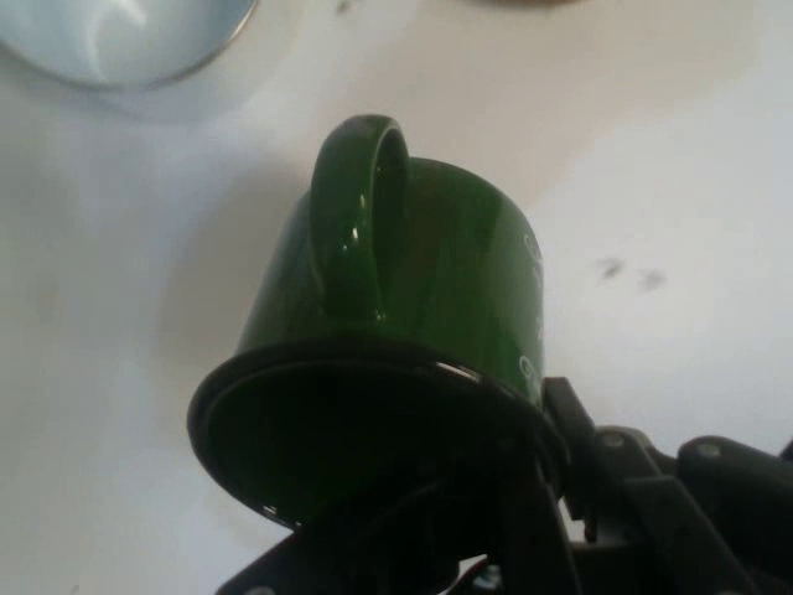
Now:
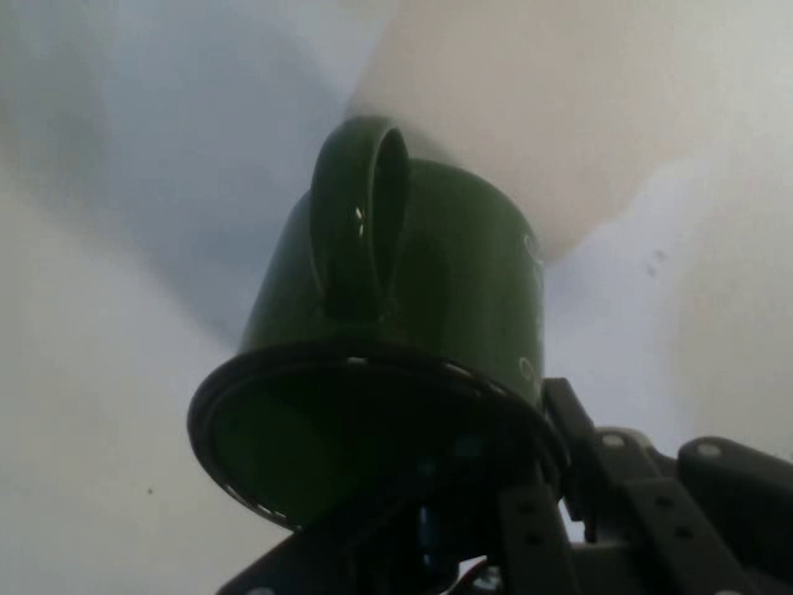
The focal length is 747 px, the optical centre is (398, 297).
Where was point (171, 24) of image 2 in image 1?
[182, 191]
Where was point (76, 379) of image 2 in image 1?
[44, 468]
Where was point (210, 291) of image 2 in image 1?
[177, 389]
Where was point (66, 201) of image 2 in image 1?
[72, 313]
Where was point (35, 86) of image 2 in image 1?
[69, 226]
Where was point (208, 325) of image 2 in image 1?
[171, 418]
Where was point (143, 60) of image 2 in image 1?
[156, 214]
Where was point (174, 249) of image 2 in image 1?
[154, 354]
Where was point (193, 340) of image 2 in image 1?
[156, 431]
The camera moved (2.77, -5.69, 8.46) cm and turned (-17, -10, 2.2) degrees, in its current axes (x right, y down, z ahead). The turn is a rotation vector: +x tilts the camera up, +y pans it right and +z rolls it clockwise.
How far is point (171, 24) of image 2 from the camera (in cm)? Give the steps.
Same point in image 1: (182, 191)
Lens distortion: small
Without the rotation = (182, 191) rotated by (17, 10, -2.2) degrees = (297, -38)
Parallax in x = 297 − 171 = 126 px
Pixels from centre = 297 − 398 = -101 px
Depth = (focal length × move right − pixels from centre × move ahead) ÷ parallax = (747 × 2.77 − (-101) × 8.46) ÷ 126 = (2069.19 − (-854.46)) ÷ 126 = 2923.65 ÷ 126 = 23.2 cm
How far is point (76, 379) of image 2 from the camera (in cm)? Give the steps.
Same point in image 1: (44, 468)
Lens distortion: small
Without the rotation = (44, 468) rotated by (17, 10, -2.2) degrees = (202, 249)
Parallax in y = 249 − 379 = -130 px
Pixels from centre = 249 − 297 = -48 px
Depth = (focal length × move down − pixels from centre × move ahead) ÷ parallax = (747 × (-5.69) − (-48) × 8.46) ÷ (-130) = (-4250.43 − (-406.08)) ÷ (-130) = -3844.35 ÷ (-130) = 29.6 cm
